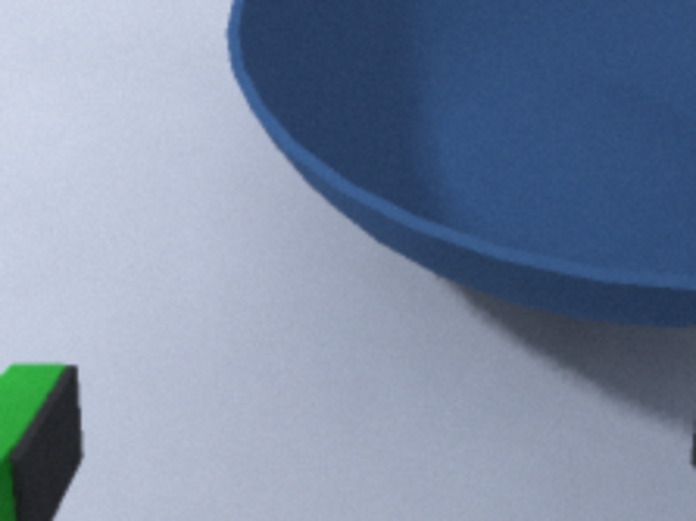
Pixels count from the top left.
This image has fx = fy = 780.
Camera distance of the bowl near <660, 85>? about 249 millimeters
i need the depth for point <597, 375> about 187 millimeters
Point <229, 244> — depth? about 219 millimeters
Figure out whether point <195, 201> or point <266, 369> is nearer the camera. point <266, 369>
